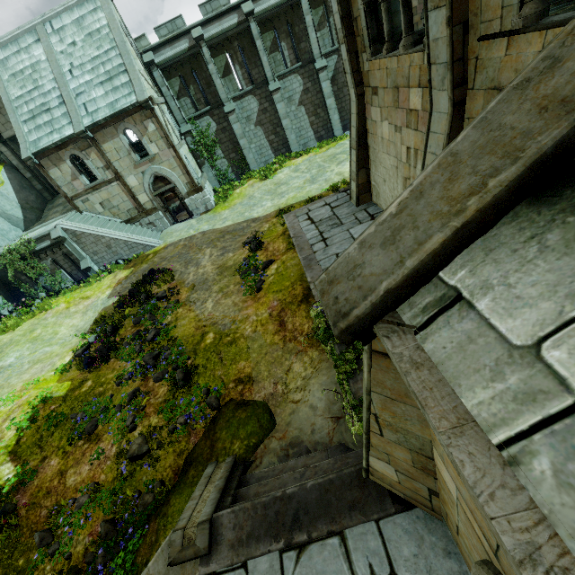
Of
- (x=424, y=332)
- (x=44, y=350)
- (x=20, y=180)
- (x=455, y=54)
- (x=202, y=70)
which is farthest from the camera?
(x=20, y=180)

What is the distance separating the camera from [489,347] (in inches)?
50.4

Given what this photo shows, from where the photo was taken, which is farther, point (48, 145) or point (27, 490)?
point (48, 145)

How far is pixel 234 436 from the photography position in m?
6.90

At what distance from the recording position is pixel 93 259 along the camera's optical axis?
778 inches

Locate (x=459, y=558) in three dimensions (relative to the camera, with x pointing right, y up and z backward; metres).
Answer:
(2.12, -3.33, -3.54)

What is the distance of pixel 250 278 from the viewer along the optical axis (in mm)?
12336

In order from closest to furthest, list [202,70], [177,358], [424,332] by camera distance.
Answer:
[424,332] < [177,358] < [202,70]

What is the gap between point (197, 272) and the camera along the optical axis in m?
14.7

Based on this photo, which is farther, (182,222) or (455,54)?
(182,222)

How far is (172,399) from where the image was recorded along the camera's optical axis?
875 centimetres

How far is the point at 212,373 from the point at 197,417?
139cm

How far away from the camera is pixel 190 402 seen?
8.29 m

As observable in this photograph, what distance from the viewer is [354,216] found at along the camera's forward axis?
10.7m

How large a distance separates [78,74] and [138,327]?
1673cm

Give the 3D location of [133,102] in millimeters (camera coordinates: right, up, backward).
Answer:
(-9144, 10957, -17062)

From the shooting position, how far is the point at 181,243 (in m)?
18.7

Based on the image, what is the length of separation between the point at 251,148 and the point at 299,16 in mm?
9040

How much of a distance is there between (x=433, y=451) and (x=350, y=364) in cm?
349

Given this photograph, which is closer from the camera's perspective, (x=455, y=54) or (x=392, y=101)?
(x=455, y=54)

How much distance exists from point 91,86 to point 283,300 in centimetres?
1889

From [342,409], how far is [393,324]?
501cm

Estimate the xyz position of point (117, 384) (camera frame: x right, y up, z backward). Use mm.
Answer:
(-5954, -3409, -10055)
